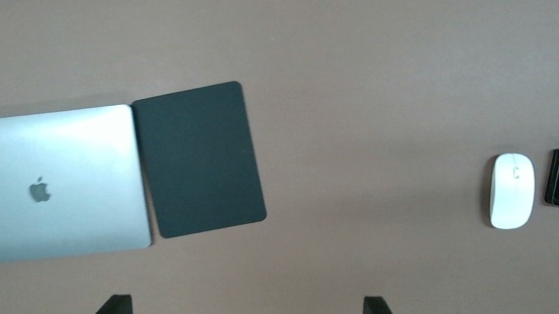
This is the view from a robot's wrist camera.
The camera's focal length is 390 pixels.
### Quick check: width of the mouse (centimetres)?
Just about 6.2 cm.

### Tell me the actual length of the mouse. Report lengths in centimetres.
It measures roughly 11.1 cm.

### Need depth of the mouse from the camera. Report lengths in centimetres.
The camera is 55.7 cm from the mouse.

